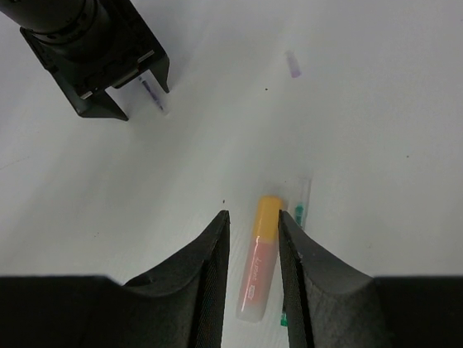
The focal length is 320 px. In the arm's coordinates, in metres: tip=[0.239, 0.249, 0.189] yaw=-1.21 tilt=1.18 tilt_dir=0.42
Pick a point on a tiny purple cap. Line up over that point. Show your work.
Tiny purple cap: at (293, 65)
Spot straight below the gripper: (282, 251)
Offset right in the image ≈ 0.020 m
Offset up in the image ≈ 0.209 m
Image right, in the arm's axes = (cos(yaw), sin(yaw)) = (cos(-1.21), sin(-1.21)) = (0.353, -0.936)
Image up, in the arm's axes = (-sin(yaw), cos(yaw)) = (0.936, 0.353)
Move = offset right × image right + offset up × image up = 0.020 × (0.353, -0.936) + 0.209 × (0.936, 0.353) = (0.203, 0.055) m
New position = tip + move = (0.239, 0.249) + (0.203, 0.055) = (0.442, 0.304) m
Distance to move = √(0.203² + 0.055²) = 0.210 m
Already lined up (within 0.02 m)? 0.210 ≥ 0.02, so no
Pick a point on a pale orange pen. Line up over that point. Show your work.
Pale orange pen: at (256, 277)
Spot straight below the gripper: (282, 251)
Offset right in the image ≈ -0.024 m
Offset up in the image ≈ -0.025 m
Image right, in the arm's axes = (cos(yaw), sin(yaw)) = (cos(-1.21), sin(-1.21)) = (0.353, -0.936)
Image up, in the arm's axes = (-sin(yaw), cos(yaw)) = (0.936, 0.353)
Move = offset right × image right + offset up × image up = -0.024 × (0.353, -0.936) + (-0.025) × (0.936, 0.353) = (-0.032, 0.014) m
New position = tip + move = (0.239, 0.249) + (-0.032, 0.014) = (0.207, 0.263) m
Distance to move = √((-0.032)² + 0.014²) = 0.035 m
Already lined up (within 0.02 m)? 0.035 ≥ 0.02, so no
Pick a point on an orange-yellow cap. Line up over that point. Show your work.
Orange-yellow cap: at (268, 215)
Spot straight below the gripper: (282, 251)
Offset right in the image ≈ -0.011 m
Offset up in the image ≈ 0.033 m
Image right, in the arm's axes = (cos(yaw), sin(yaw)) = (cos(-1.21), sin(-1.21)) = (0.353, -0.936)
Image up, in the arm's axes = (-sin(yaw), cos(yaw)) = (0.936, 0.353)
Move = offset right × image right + offset up × image up = -0.011 × (0.353, -0.936) + 0.033 × (0.936, 0.353) = (0.027, 0.022) m
New position = tip + move = (0.239, 0.249) + (0.027, 0.022) = (0.266, 0.271) m
Distance to move = √(0.027² + 0.022²) = 0.035 m
Already lined up (within 0.02 m)? 0.035 ≥ 0.02, so no
